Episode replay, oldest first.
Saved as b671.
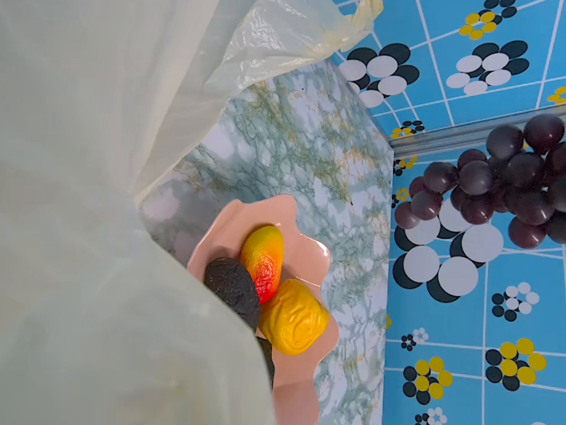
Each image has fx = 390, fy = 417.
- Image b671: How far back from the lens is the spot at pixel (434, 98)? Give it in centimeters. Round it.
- approx. 78 centimetres
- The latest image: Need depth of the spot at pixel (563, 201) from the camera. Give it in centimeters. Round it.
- approx. 20 centimetres
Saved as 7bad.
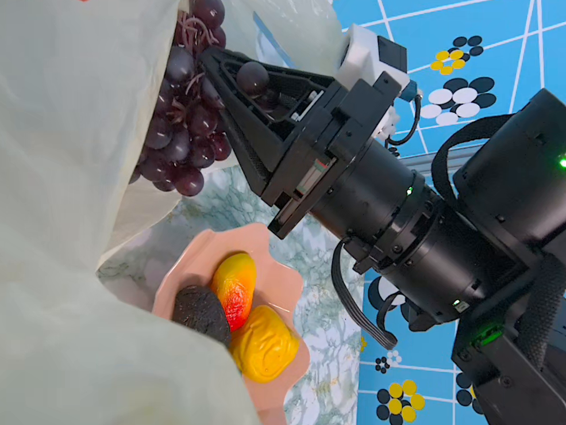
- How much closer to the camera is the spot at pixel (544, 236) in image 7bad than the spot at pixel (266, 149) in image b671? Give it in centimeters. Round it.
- 32 centimetres
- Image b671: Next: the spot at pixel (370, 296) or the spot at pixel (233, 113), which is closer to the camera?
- the spot at pixel (233, 113)
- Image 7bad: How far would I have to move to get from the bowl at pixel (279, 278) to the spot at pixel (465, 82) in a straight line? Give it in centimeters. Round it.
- approx. 48 centimetres
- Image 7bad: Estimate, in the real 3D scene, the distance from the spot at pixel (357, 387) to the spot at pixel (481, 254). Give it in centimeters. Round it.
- approx. 64 centimetres
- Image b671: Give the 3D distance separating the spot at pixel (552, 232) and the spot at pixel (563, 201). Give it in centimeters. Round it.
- approx. 2 centimetres
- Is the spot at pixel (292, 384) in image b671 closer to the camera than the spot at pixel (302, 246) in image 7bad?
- yes
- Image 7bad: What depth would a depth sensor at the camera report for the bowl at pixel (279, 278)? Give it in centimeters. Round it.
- approx. 47 centimetres
